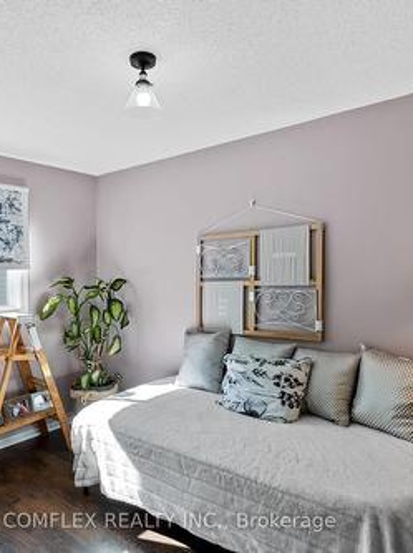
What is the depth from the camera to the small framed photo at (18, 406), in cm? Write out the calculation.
Opposite edges: (1, 413), (31, 406)
Real size across the line of sight ≈ 23.3 cm
Size in the image = √((31 − 1)² + (413 − 406)²) = 31 px
Focal length ≈ 400 px
Distance = focal length × real size ÷ size in the image = 400 × 23.3 ÷ 31 = 300.6 cm
